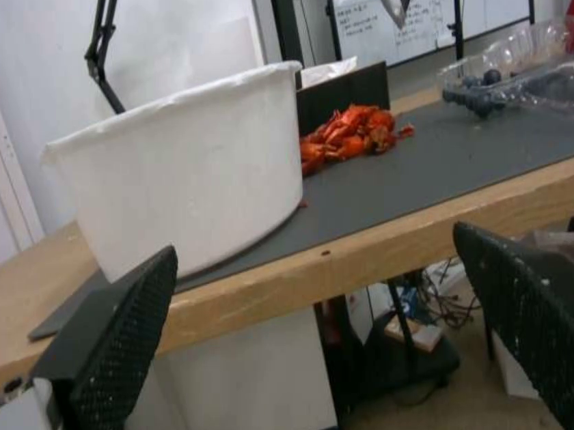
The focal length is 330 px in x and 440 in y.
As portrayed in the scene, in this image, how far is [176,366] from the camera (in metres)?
0.98

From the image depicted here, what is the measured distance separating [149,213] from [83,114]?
76.5 cm

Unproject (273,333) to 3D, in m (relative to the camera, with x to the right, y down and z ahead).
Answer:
(-0.038, 0.260, 0.974)

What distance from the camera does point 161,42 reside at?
0.80 m

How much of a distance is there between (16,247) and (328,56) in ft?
7.45

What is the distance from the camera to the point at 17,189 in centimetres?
72.3

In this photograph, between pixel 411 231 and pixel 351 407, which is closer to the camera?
pixel 411 231

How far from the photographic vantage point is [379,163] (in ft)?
1.14

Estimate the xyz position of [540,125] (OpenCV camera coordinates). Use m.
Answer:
(0.220, -0.058, 0.285)

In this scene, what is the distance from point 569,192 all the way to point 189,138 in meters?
0.23

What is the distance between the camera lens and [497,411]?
100.1cm

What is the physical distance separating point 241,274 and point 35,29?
0.88m

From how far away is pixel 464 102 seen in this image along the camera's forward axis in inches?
14.33

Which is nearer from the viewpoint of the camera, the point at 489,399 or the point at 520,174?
the point at 520,174

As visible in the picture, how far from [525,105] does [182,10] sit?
72.8 centimetres

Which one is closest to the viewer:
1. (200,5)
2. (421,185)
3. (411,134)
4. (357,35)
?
(421,185)

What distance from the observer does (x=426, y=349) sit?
115.0cm

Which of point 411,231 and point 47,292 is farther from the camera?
point 47,292

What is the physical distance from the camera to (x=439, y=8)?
2419 millimetres

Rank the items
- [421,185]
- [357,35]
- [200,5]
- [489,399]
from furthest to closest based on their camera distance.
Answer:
[357,35] > [489,399] > [200,5] > [421,185]

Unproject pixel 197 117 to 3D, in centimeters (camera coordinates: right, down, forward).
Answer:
(-5.5, -4.5, 20.2)

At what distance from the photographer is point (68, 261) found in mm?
419

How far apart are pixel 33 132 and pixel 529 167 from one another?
101.4 cm
